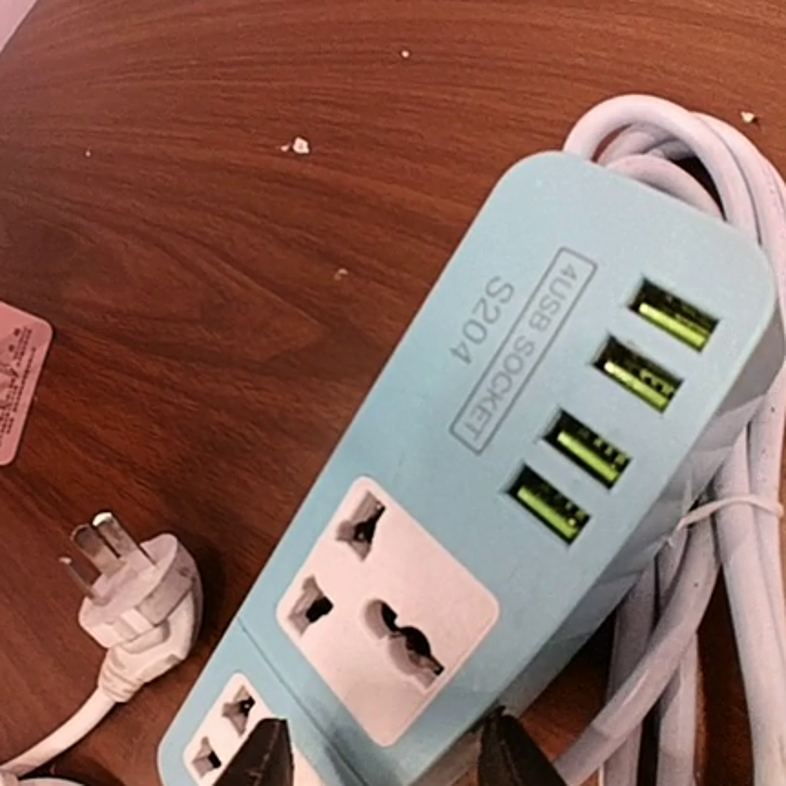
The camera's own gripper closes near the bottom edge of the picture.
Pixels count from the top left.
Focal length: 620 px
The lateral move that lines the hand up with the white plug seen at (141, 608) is 58 mm left.
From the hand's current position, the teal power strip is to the right.
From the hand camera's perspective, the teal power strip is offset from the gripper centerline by 62 mm up.
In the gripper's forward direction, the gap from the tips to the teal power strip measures 16 mm.
